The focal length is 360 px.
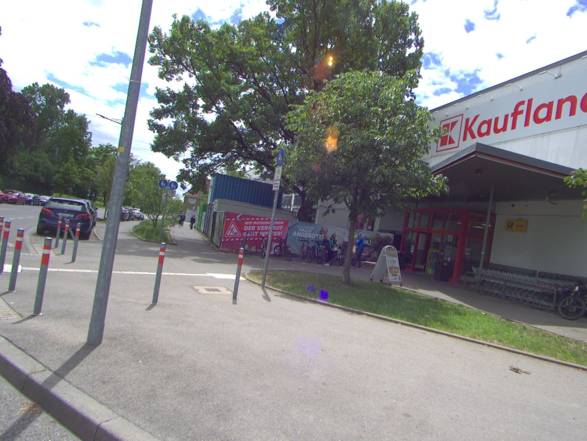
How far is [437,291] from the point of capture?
12.9 metres

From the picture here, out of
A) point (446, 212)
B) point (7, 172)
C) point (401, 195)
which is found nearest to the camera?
point (401, 195)

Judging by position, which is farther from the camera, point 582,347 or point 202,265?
point 202,265

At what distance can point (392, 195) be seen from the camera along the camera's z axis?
11246 millimetres

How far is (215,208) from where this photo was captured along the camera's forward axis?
28.6 meters

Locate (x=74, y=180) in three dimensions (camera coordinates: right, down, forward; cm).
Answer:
(-3305, -578, 5670)

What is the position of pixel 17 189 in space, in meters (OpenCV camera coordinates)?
(-37.01, -3.98, 50.76)

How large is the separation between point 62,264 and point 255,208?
18.9 m

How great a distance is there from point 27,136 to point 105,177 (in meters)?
24.7

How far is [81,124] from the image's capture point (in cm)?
6889

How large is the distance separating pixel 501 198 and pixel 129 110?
58.2 ft

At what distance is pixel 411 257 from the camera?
21.2m

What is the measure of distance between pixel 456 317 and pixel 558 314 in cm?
619

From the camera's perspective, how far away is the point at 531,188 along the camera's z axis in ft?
44.9

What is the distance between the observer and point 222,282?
8699 millimetres

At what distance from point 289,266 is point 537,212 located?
11450 millimetres

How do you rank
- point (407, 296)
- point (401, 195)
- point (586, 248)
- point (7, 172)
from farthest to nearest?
1. point (7, 172)
2. point (586, 248)
3. point (401, 195)
4. point (407, 296)

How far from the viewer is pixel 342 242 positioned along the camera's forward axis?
21178mm

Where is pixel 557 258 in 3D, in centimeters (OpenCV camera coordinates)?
(1113, 155, 1467)

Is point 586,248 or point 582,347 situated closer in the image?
point 582,347

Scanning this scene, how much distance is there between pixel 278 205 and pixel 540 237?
70.6ft

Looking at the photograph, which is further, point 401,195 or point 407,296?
point 401,195

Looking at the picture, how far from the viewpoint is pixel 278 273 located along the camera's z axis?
475 inches
